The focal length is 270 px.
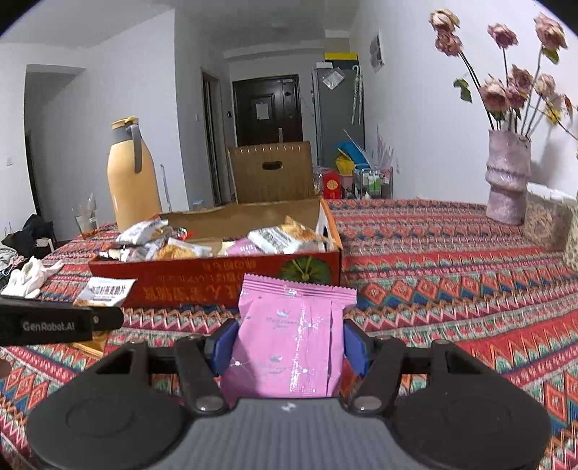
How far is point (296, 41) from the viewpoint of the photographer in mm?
3393

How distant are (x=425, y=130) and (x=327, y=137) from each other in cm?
175.9

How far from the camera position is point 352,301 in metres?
0.155

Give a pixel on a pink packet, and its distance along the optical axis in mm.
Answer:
[289,343], 126 mm

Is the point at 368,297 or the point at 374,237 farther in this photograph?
the point at 374,237

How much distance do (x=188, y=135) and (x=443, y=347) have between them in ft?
10.524

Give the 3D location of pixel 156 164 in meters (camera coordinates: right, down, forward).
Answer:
(-1.480, -1.069, 2.587)

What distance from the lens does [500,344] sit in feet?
0.661

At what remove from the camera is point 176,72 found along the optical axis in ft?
7.152

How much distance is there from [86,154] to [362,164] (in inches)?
129.60

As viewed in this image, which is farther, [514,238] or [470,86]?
[470,86]

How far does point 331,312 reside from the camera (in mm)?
143

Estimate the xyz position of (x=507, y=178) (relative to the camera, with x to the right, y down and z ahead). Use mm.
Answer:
(528, -200, 470)

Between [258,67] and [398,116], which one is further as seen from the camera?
[258,67]

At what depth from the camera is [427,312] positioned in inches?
10.66

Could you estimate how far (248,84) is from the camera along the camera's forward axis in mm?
4048

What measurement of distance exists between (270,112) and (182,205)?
2.683 m

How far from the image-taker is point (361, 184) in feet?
6.637
